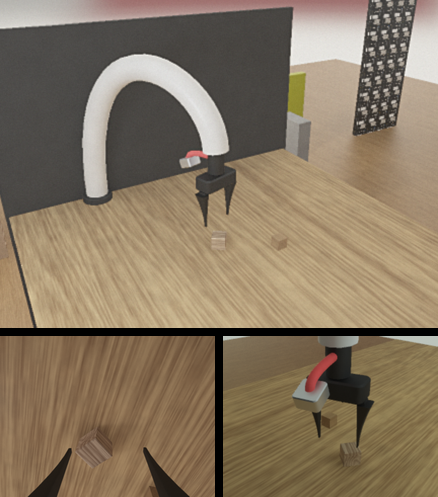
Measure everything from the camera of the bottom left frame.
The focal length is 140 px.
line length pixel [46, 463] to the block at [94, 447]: 0.112m
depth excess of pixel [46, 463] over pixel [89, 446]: 0.057m
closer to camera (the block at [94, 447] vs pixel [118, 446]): The block at [94, 447]
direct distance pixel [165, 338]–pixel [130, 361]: 0.046m
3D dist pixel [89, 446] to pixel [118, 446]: 0.059m
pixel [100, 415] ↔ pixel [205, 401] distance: 0.147m
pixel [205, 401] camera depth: 0.187m
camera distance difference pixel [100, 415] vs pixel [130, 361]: 0.028m
